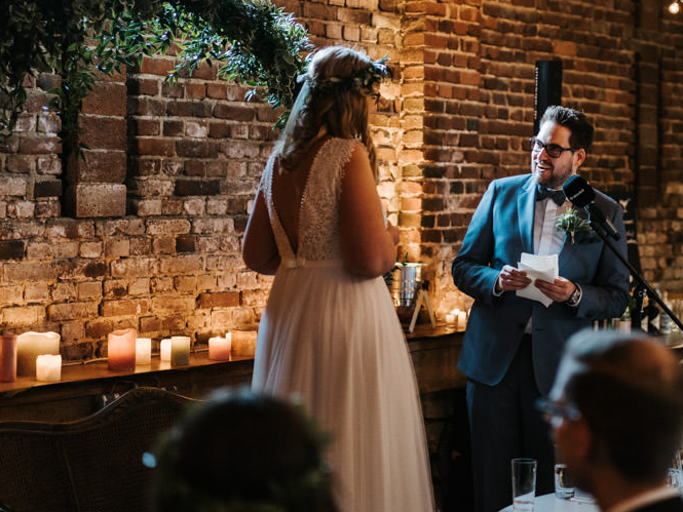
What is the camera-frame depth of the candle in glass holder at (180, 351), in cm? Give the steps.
Edge pixels: (180, 336), (180, 366)
True span across the line of sight: about 11.3 cm
Span in the image = 366 - 336 = 30 px
Focal length: about 1060 px
Distance from the camera = focal length * true span / span in the image = 1060 * 11.3 / 30 = 399.3 cm
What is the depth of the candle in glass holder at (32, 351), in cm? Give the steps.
Edge pixels: (33, 331), (33, 376)
True span across the line of sight: about 15.5 cm
Span in the image = 376 - 331 = 45 px
Distance from the camera = focal length * true span / span in the image = 1060 * 15.5 / 45 = 365.1 cm
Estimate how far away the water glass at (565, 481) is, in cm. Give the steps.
Edge pixels: (563, 463), (565, 500)
True span across the line of sight: about 10.4 cm
Span in the image = sqrt((565 - 563)^2 + (500 - 463)^2) = 37 px
Distance from the camera = focal length * true span / span in the image = 1060 * 10.4 / 37 = 297.9 cm
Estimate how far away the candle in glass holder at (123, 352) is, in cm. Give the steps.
Edge pixels: (122, 329), (122, 371)
True span across the line of sight: about 14.9 cm
Span in the image = 371 - 329 = 42 px
Distance from the camera = focal length * true span / span in the image = 1060 * 14.9 / 42 = 376.0 cm
